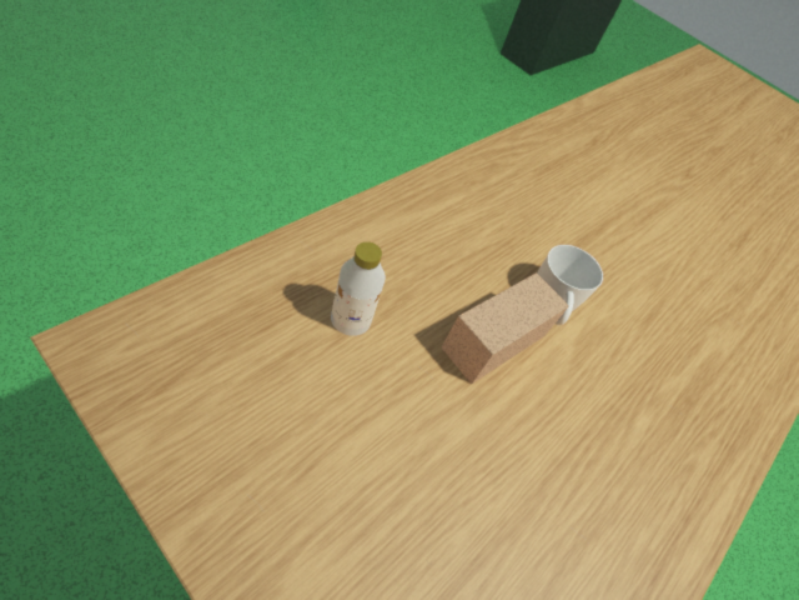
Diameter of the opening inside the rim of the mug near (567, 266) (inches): 3.2 inches
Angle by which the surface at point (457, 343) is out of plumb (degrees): 0°
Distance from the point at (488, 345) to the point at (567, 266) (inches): 10.0 inches
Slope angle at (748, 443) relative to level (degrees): 0°
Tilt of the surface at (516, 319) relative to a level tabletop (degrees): 0°
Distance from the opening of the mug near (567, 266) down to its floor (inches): 2.5 inches
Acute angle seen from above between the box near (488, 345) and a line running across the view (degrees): 38°
